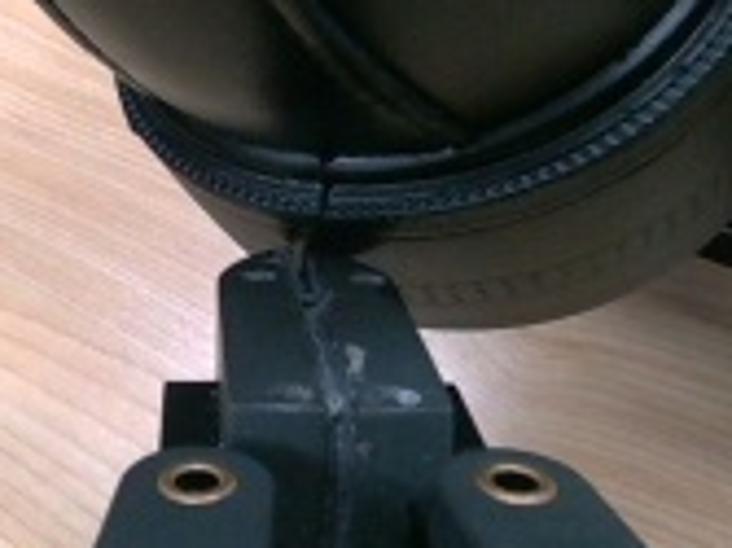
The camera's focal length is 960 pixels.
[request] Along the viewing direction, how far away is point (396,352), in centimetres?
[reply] 8.7 centimetres from the camera.
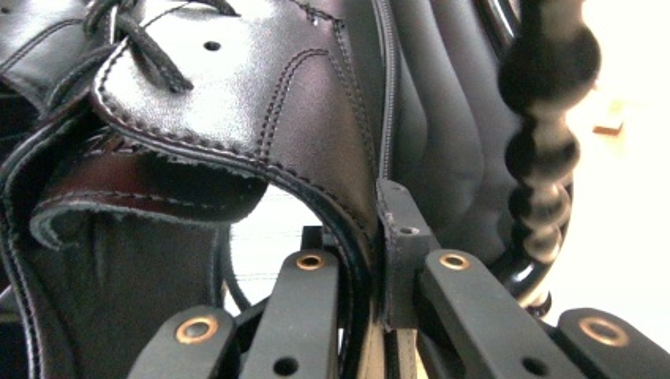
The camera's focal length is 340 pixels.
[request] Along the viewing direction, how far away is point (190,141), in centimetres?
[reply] 6.6 centimetres from the camera.
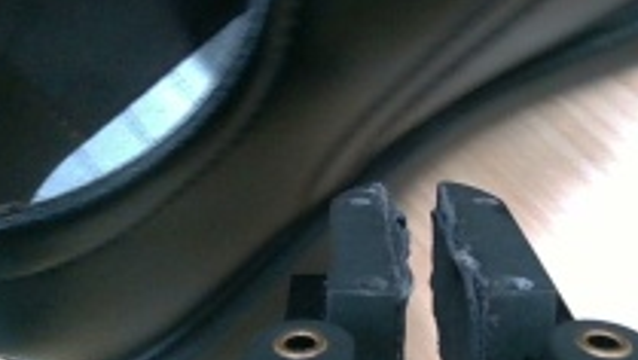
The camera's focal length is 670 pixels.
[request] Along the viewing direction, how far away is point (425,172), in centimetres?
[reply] 17.4 centimetres from the camera.
